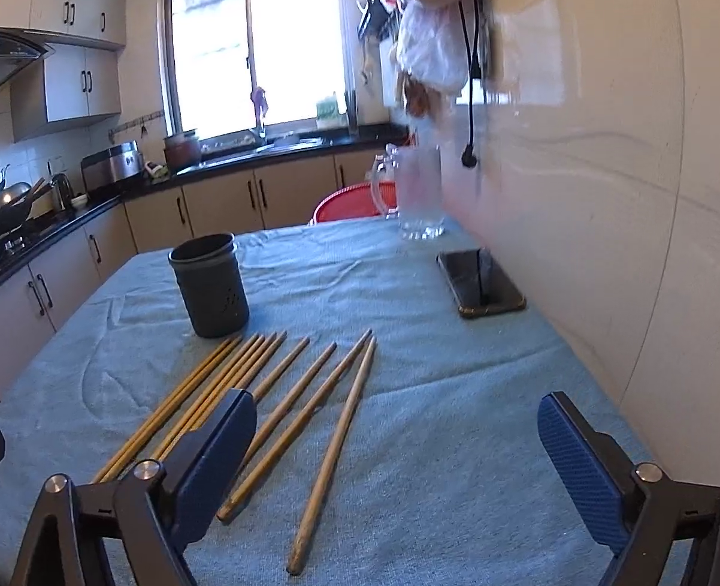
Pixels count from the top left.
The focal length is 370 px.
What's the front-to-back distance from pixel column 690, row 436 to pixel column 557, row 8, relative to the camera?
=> 3.5 inches
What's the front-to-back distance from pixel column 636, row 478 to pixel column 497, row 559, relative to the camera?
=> 4.0 inches
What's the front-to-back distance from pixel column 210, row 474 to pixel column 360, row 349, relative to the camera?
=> 11.0 inches
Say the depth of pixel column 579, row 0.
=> 11.3 inches
